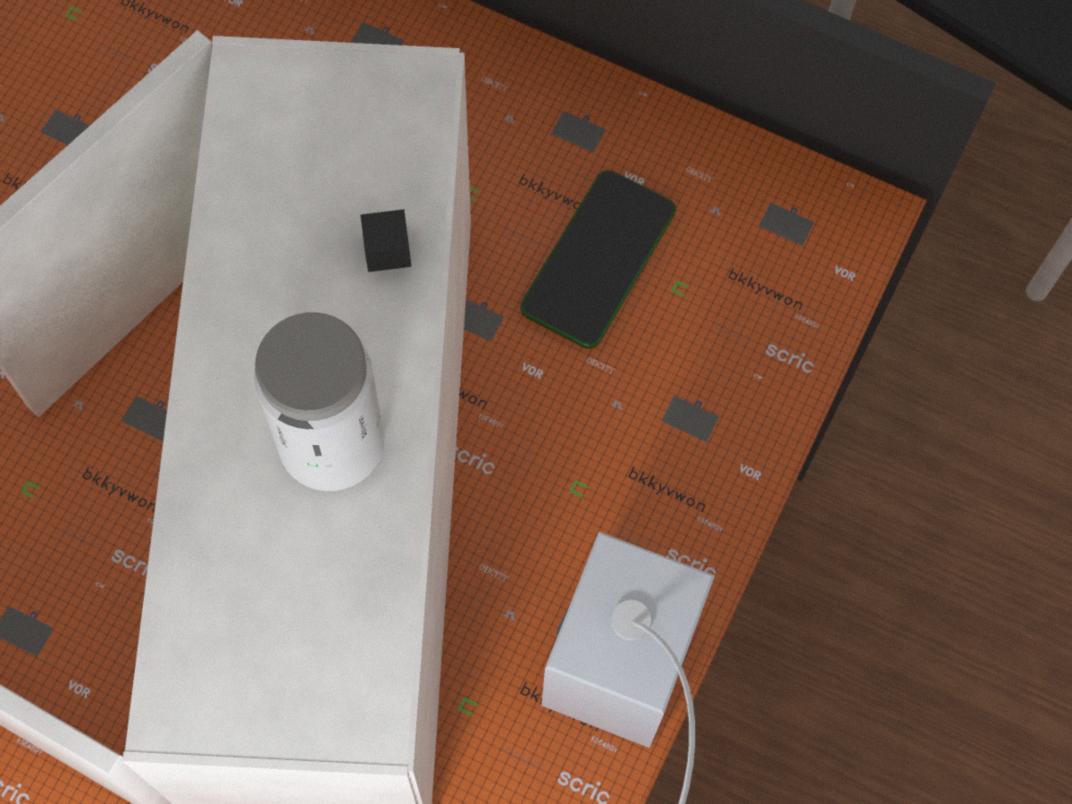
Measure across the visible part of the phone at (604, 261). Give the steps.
True size ≈ 7.4 cm
Endpoints: (561, 236), (635, 280)
Size in pixels = √((635 − 561)² + (280 − 236)²) = 86 px
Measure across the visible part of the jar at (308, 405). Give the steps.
True size ≈ 6.7 cm
Endpoints: (267, 420), (374, 382)
Size in pixels = √((374 − 267)² + (420 − 382)²) = 114 px
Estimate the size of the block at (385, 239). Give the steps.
True size ≈ 3.9 cm
Endpoints: (382, 211), (389, 269)
Size in pixels = √((389 − 382)² + (269 − 211)²) = 58 px
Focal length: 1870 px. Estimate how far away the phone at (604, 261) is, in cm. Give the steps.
Depth = focal length × true size / size in pixels = 1870 × 7.4 / 86 = 160.9 cm
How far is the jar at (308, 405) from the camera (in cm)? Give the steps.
Depth = focal length × true size / size in pixels = 1870 × 6.7 / 114 = 109.9 cm
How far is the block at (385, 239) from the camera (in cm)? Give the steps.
Depth = focal length × true size / size in pixels = 1870 × 3.9 / 58 = 125.7 cm
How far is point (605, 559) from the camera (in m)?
1.357
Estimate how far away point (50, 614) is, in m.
1.482
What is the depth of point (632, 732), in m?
1.421
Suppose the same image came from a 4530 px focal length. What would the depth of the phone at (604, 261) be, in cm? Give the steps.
Depth = focal length × true size / size in pixels = 4530 × 7.4 / 86 = 389.8 cm
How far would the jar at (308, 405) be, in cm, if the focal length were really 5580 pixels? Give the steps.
Depth = focal length × true size / size in pixels = 5580 × 6.7 / 114 = 327.9 cm
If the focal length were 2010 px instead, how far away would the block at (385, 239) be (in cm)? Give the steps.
Depth = focal length × true size / size in pixels = 2010 × 3.9 / 58 = 135.2 cm
